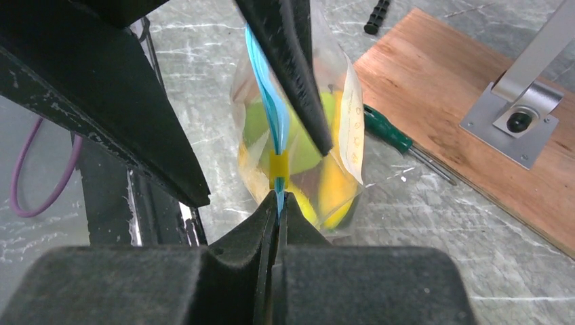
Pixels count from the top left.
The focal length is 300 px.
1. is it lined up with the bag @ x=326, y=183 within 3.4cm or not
No
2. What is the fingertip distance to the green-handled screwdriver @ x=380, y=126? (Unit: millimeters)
roughly 274mm
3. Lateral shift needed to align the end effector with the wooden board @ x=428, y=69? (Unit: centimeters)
Should be 20.7cm right.
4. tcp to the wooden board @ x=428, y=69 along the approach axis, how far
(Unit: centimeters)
30.6cm.
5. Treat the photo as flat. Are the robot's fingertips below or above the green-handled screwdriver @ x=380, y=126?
The robot's fingertips appear below the green-handled screwdriver @ x=380, y=126 in the photo.
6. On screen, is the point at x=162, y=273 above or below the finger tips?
In the frame, the point at x=162, y=273 is below the finger tips.
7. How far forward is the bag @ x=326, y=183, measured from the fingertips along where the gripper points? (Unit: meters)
Close to 0.058m.
